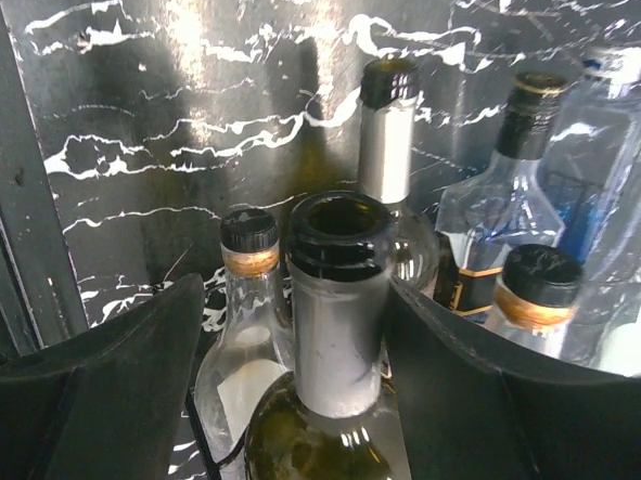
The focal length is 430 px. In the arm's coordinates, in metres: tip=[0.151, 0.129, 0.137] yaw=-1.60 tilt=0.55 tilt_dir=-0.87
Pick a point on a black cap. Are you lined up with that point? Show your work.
Black cap: pixel (540, 274)
Where the gripper would land: (290, 280)
Offset right in the image ≈ 0.089 m
Offset up in the image ≈ -0.003 m
Image right, in the arm's axes = (cos(yaw), sin(yaw)) = (cos(-1.60), sin(-1.60)) = (-0.029, -1.000)
Image up, in the arm's axes = (-sin(yaw), cos(yaw)) = (1.000, -0.029)
Move = offset right × image right + offset up × image up = 0.089 × (-0.029, -1.000) + (-0.003) × (1.000, -0.029) = (-0.006, -0.089) m
Goal = tip + move = (0.151, 0.129) + (-0.006, -0.089) = (0.145, 0.040) m
Distance to move = √((-0.006)² + (-0.089)²) = 0.089 m
Lined up (within 0.02 m)? 0.089 ≥ 0.02, so no
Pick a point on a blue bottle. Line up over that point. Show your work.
Blue bottle: pixel (593, 143)
Where the gripper would land: (290, 280)
Offset right in the image ≈ 0.245 m
Offset up in the image ≈ 0.001 m
Image right, in the arm's axes = (cos(yaw), sin(yaw)) = (cos(-1.60), sin(-1.60)) = (-0.029, -1.000)
Image up, in the arm's axes = (-sin(yaw), cos(yaw)) = (1.000, -0.029)
Move = offset right × image right + offset up × image up = 0.245 × (-0.029, -1.000) + 0.001 × (1.000, -0.029) = (-0.006, -0.245) m
Goal = tip + move = (0.151, 0.129) + (-0.006, -0.245) = (0.145, -0.116) m
Distance to move = √((-0.006)² + (-0.245)²) = 0.245 m
Lined up already (within 0.02 m)? 0.245 ≥ 0.02, so no
